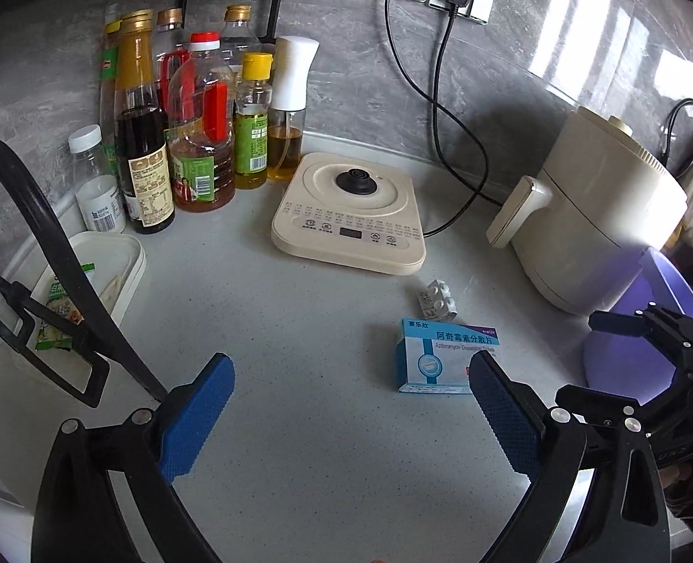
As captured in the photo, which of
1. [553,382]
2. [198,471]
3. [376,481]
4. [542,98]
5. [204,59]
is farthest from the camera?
[542,98]

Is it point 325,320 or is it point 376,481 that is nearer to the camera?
point 376,481

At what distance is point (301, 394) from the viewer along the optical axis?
0.721 ft

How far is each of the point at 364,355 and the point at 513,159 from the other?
422mm

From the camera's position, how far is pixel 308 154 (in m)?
0.44

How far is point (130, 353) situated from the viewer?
0.13m

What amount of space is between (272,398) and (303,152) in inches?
14.70

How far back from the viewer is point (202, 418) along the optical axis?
80mm

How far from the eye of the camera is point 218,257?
0.965 ft

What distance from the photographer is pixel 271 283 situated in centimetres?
28.6

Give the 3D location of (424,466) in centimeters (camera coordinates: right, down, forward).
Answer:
(6.1, 14.6, 19.5)

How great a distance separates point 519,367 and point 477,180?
327 mm

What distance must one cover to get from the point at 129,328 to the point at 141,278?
0.198ft

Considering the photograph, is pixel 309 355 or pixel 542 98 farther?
pixel 542 98

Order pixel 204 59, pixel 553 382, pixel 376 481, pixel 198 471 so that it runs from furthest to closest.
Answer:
pixel 553 382, pixel 204 59, pixel 376 481, pixel 198 471

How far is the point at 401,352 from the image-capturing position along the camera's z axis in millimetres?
245

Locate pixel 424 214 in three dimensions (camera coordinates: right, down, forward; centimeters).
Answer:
(11.7, -10.0, 42.6)

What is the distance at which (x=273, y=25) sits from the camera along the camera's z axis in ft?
0.93

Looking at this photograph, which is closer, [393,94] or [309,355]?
[309,355]

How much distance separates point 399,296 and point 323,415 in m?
0.15

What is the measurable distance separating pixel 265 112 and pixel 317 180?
4.58 inches

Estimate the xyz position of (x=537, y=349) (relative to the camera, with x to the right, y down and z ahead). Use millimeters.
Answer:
(227, 83, 295)

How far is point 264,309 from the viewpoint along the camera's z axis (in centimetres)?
26.5
